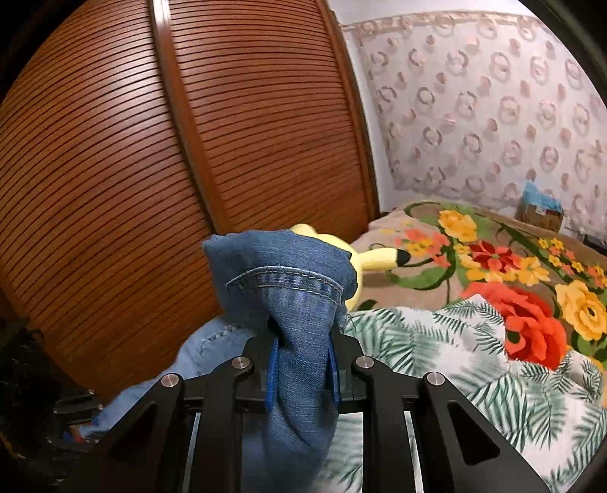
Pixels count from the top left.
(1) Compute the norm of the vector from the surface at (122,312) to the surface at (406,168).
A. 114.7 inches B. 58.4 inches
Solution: B. 58.4 inches
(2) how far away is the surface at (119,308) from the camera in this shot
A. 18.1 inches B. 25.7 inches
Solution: A. 18.1 inches
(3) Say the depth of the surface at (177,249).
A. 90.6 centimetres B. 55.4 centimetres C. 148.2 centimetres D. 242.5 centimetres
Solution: B. 55.4 centimetres
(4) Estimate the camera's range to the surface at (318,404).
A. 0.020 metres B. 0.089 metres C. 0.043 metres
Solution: B. 0.089 metres
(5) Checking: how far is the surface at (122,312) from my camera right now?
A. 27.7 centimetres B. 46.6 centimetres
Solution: B. 46.6 centimetres
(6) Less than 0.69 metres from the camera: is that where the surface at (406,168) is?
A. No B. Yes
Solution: A. No
